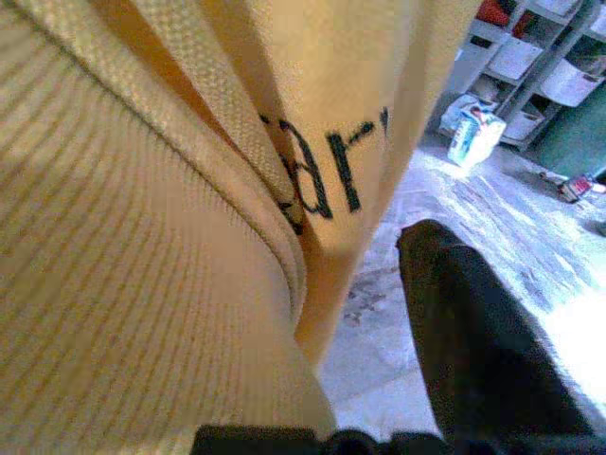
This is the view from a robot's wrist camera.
[request] Has the spot at 401,350 got more than 15 inches of space between it and the camera?
[reply] yes
[request] For the spot at 383,420 and the spot at 21,354, which is farther from the camera?
[reply] the spot at 383,420
[request] The spot at 476,235 is how far from the camera, in inches? Roughly is fine.
[reply] 49 inches
[request] the depth at the spot at 383,326, in inches? Roughly is fine.
[reply] 37 inches
